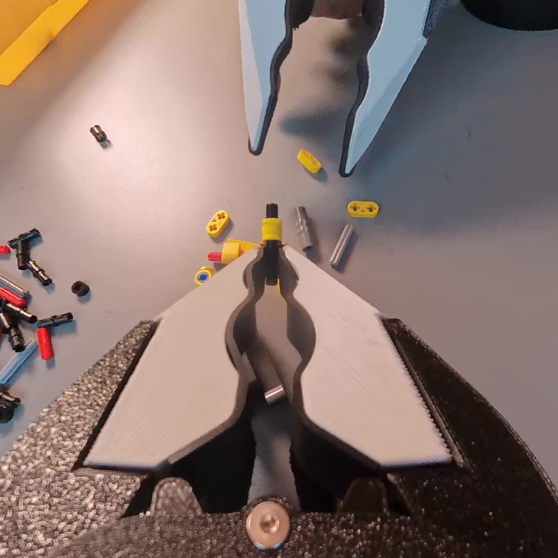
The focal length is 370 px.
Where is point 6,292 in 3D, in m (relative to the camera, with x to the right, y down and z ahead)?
(-0.140, 0.007, 0.191)

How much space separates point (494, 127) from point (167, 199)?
18.8cm

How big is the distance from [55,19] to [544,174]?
0.34 m

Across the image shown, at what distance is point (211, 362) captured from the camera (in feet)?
0.27

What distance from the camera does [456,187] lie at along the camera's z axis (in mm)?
197

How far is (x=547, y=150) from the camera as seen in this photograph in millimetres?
201

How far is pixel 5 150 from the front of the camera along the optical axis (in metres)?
0.24

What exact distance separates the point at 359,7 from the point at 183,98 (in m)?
0.12

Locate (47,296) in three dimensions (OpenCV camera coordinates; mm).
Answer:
(-120, 9, 193)

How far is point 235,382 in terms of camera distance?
0.08 metres

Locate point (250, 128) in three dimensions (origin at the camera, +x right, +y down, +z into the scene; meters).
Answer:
(-0.014, -0.072, 0.182)

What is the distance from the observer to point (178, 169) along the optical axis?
0.726 ft

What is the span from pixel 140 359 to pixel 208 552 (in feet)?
0.15

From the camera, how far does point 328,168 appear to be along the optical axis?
0.21 m

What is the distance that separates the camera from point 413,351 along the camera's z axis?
8.7 cm

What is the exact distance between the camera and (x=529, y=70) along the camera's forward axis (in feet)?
0.74

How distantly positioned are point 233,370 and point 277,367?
3.43 inches
